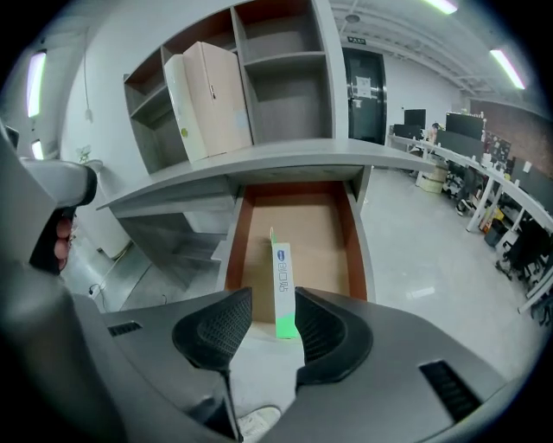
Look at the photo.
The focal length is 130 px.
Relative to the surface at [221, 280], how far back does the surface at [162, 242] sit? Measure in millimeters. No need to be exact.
468 mm.
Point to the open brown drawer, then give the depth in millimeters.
[352, 239], 172 mm
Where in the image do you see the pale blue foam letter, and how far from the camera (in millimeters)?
Not in the image.
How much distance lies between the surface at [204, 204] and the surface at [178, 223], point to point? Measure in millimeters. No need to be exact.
720 mm.
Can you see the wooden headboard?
No.
